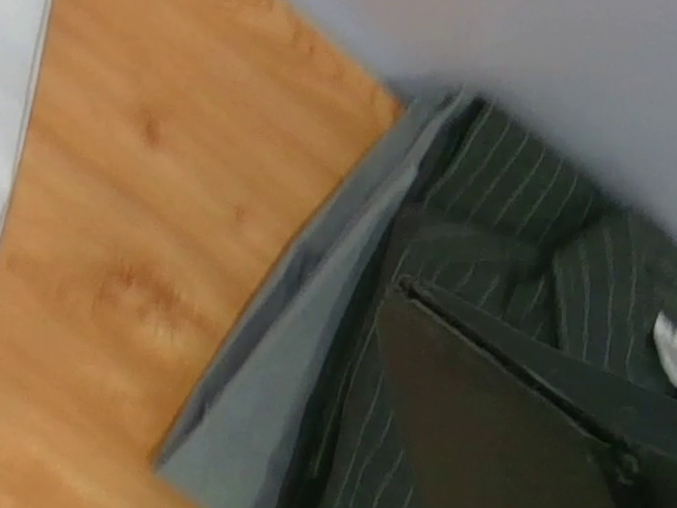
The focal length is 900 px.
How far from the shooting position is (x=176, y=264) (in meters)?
0.382

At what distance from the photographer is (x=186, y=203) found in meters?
0.384

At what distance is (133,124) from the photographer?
36.9 centimetres

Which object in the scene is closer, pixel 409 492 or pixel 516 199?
pixel 409 492

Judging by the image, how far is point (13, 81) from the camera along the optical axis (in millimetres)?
337

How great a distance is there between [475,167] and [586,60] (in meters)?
0.063

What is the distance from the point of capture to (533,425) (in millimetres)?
100

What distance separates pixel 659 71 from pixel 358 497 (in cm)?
19.9

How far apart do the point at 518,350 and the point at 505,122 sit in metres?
0.312

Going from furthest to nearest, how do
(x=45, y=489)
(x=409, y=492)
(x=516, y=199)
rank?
(x=516, y=199)
(x=409, y=492)
(x=45, y=489)

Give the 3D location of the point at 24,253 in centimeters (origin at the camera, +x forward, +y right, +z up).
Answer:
(34.3, -12.5, 0.0)

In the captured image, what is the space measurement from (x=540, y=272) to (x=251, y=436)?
0.477 ft

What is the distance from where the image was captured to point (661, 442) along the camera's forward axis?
0.084 metres

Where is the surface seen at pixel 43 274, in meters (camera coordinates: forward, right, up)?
(0.348, -0.118, -0.009)

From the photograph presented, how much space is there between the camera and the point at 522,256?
1.385 ft

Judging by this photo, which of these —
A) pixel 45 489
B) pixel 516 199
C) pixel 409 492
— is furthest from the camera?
pixel 516 199

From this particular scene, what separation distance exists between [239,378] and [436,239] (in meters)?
0.103

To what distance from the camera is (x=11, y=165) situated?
13.32 inches

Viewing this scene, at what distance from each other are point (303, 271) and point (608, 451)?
0.322m

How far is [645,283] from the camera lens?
446 millimetres

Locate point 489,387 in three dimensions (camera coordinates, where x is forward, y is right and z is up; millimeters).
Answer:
(110, 16, -15)

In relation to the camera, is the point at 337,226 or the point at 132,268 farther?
the point at 337,226
